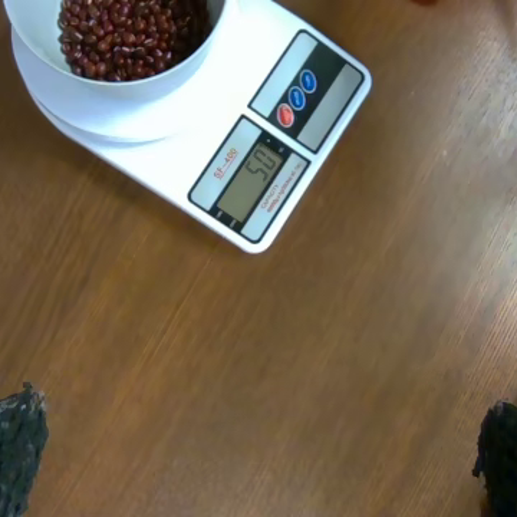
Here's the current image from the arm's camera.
> The scale near <270, 144> — how much sideways and how much up or down to line up, in mm?
0 mm to the right and 4 mm up.
> What is the projected distance from the fingertips to the scale near <270, 144> along the approach direction?
[A] 371 mm [B] 242 mm
B
